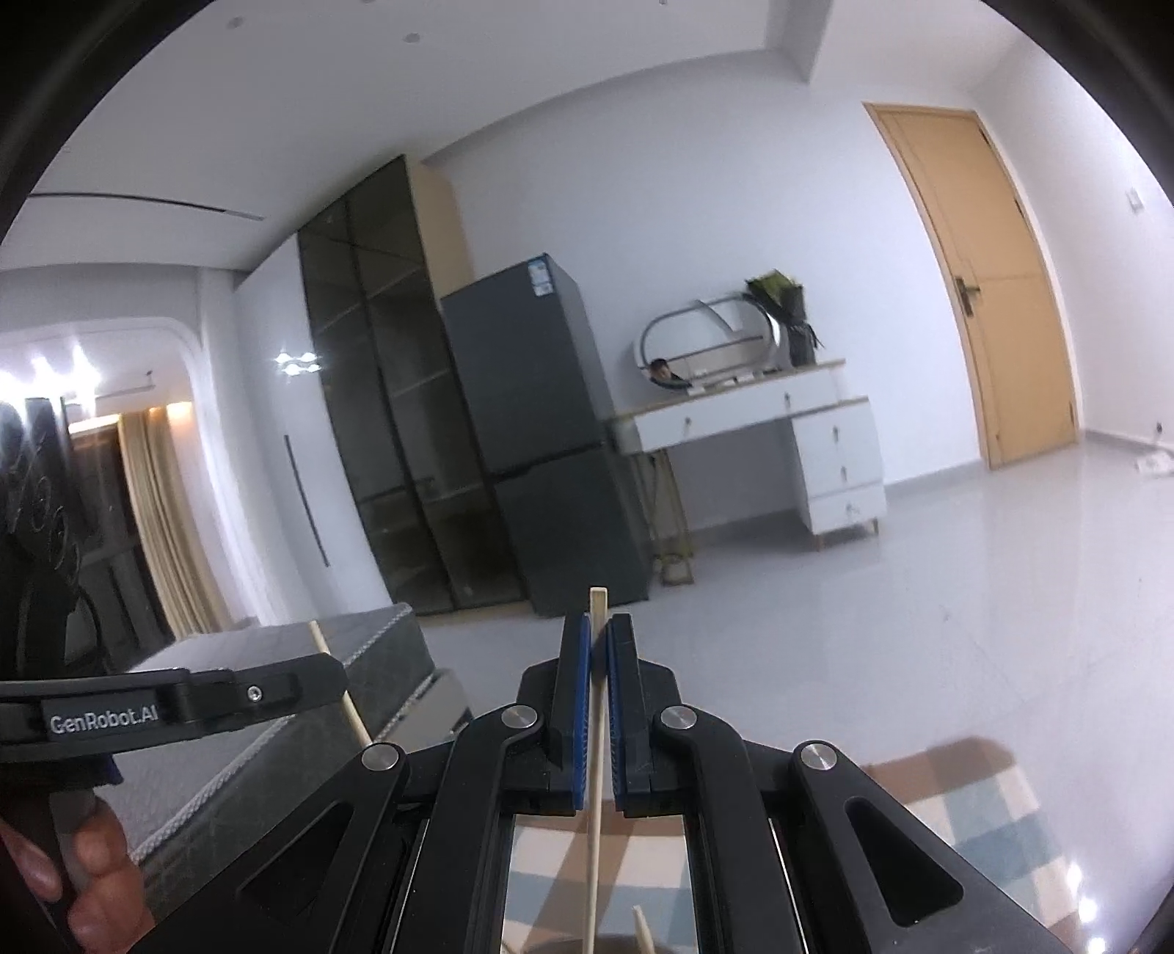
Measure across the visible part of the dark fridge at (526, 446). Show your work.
Actual span ≈ 50.3 cm
Edge pixels: (483, 459), (606, 423)
Span in the image = √((606 - 483)² + (459 - 423)²) = 128 px
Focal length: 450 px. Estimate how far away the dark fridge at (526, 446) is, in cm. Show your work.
Depth = focal length · actual span / span in the image = 450 · 50.3 / 128 = 176.8 cm
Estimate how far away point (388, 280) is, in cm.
172.7
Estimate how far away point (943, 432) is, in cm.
181.5
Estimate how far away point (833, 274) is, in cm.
173.3
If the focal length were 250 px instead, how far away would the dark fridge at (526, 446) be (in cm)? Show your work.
Depth = focal length · actual span / span in the image = 250 · 50.3 / 128 = 98.2 cm
